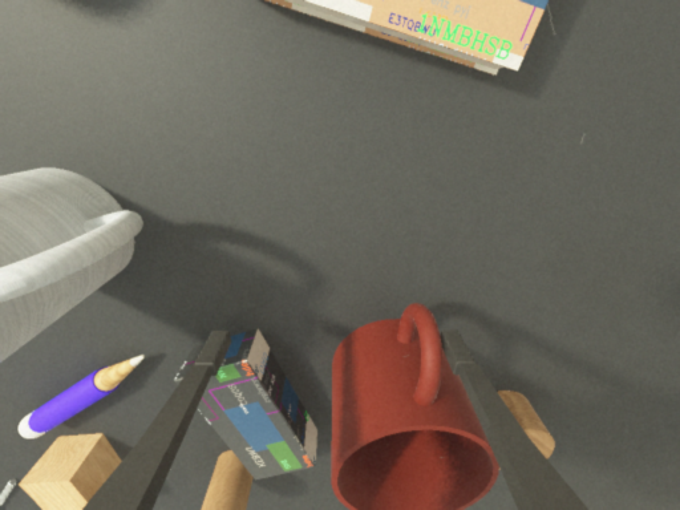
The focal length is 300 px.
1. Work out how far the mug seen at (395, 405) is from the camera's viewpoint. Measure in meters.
approx. 0.148 m
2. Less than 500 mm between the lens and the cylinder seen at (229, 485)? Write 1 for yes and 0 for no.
1
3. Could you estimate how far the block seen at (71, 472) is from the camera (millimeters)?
approx. 227 mm
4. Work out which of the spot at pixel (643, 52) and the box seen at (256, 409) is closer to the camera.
the spot at pixel (643, 52)
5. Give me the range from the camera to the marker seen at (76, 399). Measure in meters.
approx. 0.210 m
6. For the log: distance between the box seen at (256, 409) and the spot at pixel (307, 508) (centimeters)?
approx. 19.4 cm
